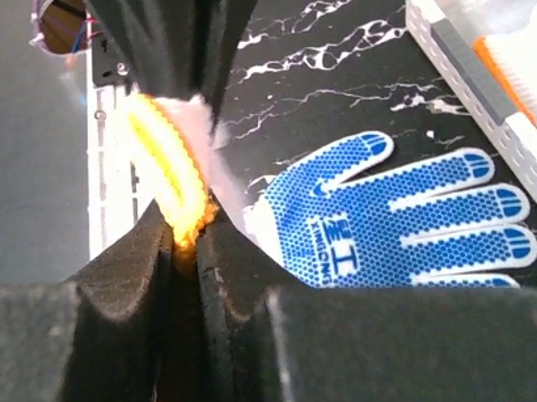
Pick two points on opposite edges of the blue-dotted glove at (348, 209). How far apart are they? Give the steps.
Physical size: about 19.3 cm
Opposite edges: (250, 209), (528, 209)
Size in the image = 528 - 250 = 278 px
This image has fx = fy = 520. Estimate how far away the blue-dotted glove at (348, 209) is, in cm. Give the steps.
Distance = focal length * physical size / size in the image = 520 * 19.3 / 278 = 36.1 cm
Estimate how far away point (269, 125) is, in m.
0.441
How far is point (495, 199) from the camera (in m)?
0.356
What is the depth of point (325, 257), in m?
0.370
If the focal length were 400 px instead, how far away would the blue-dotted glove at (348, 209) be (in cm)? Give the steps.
Distance = focal length * physical size / size in the image = 400 * 19.3 / 278 = 27.8 cm
